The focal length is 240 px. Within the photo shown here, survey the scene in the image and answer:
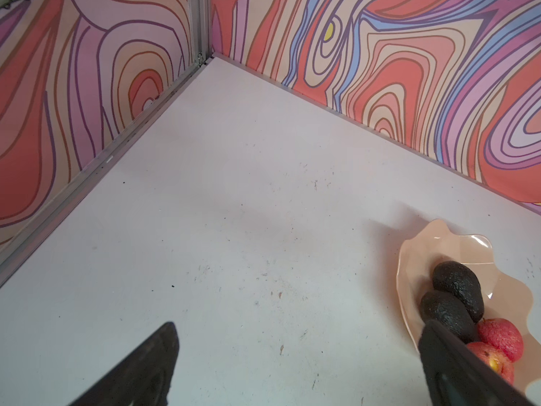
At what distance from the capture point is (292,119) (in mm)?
530

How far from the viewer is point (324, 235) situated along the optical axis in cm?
41.3

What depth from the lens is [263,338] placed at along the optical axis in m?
0.325

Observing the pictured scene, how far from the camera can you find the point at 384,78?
1.668ft

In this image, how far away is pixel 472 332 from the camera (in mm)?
325

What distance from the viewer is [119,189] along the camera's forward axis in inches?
15.21

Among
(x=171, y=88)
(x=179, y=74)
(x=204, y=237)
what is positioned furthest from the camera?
(x=179, y=74)

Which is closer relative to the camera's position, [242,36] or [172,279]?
[172,279]

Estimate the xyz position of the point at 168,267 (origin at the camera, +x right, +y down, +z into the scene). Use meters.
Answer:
(-0.135, 0.081, 0.347)

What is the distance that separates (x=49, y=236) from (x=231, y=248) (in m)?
0.224

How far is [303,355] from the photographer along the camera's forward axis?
32.2cm

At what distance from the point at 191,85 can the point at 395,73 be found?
429mm

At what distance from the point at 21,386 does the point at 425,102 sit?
2.445 ft

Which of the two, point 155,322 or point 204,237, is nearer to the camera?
point 155,322

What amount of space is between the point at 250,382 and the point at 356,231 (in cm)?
26.9

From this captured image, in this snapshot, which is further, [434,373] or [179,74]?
[179,74]

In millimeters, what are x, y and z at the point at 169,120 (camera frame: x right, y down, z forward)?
(-180, -140, 463)

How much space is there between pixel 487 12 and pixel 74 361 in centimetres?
74.4

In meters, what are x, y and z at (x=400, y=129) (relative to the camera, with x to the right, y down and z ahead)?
(0.327, -0.173, 0.575)

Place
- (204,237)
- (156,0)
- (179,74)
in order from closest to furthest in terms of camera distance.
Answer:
(204,237)
(156,0)
(179,74)

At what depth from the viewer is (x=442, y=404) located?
0.073 meters

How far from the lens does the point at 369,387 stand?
0.317m

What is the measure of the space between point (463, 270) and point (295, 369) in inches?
11.68
